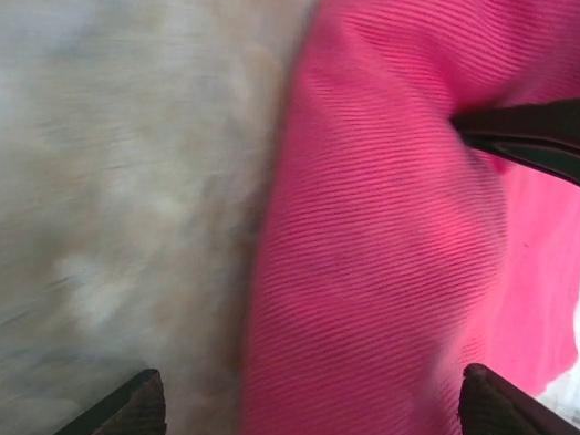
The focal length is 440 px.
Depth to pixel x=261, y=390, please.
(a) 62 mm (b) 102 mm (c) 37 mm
(b) 102 mm
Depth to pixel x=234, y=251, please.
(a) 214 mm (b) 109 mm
(b) 109 mm
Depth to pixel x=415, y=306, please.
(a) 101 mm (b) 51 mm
(a) 101 mm
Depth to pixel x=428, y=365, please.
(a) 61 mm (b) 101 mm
(b) 101 mm
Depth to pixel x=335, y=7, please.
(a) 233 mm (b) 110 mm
(b) 110 mm
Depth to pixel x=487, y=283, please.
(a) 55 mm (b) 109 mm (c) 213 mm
(b) 109 mm
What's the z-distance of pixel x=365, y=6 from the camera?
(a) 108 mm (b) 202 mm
(a) 108 mm
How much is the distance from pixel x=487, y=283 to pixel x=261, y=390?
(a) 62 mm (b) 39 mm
(a) 62 mm
